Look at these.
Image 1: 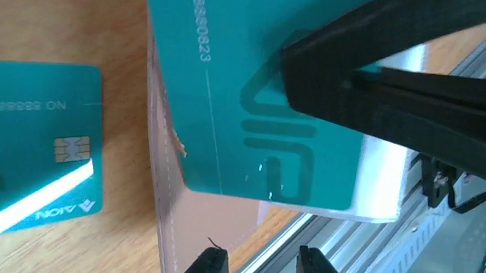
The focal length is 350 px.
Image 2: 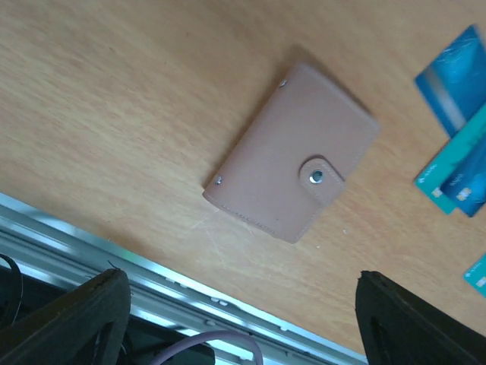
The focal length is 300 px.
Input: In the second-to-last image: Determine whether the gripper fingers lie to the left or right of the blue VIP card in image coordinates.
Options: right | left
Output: right
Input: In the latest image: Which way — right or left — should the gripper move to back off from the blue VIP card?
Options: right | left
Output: left
